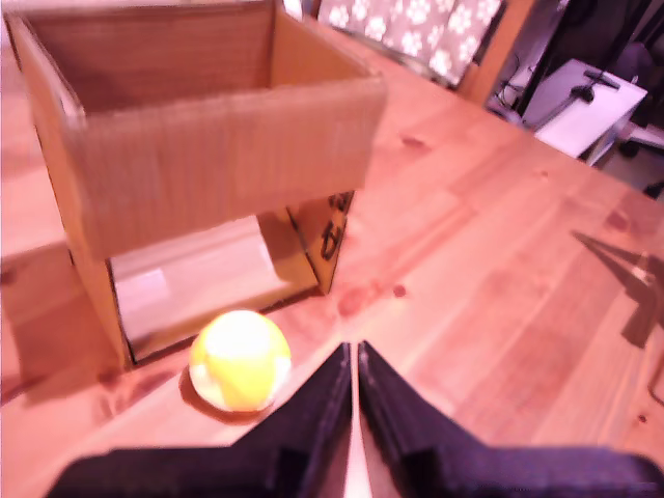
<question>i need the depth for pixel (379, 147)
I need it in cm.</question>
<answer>roughly 52 cm</answer>
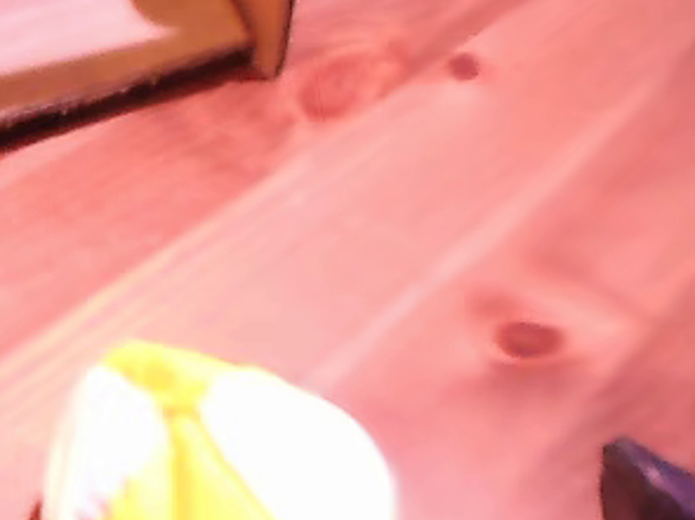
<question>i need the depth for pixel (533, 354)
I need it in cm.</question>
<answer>roughly 25 cm</answer>
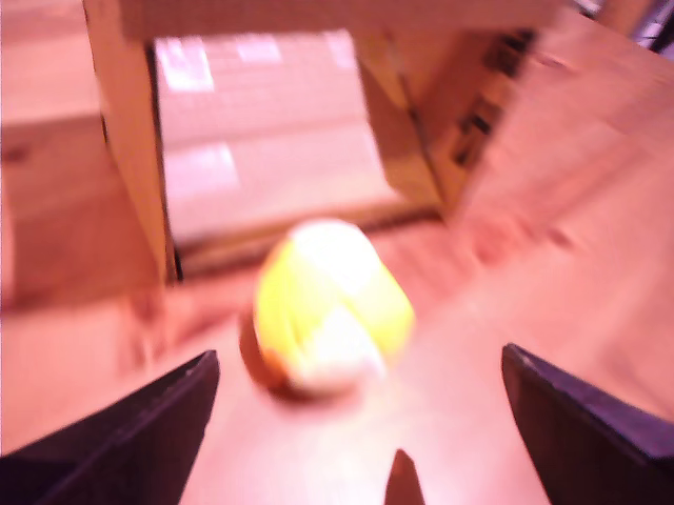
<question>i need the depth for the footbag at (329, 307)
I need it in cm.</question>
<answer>roughly 15 cm</answer>
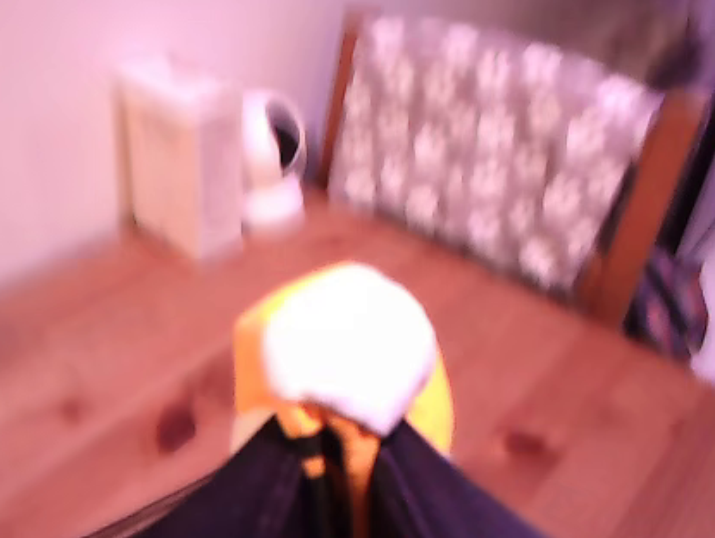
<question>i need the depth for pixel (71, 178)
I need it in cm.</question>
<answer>roughly 61 cm</answer>
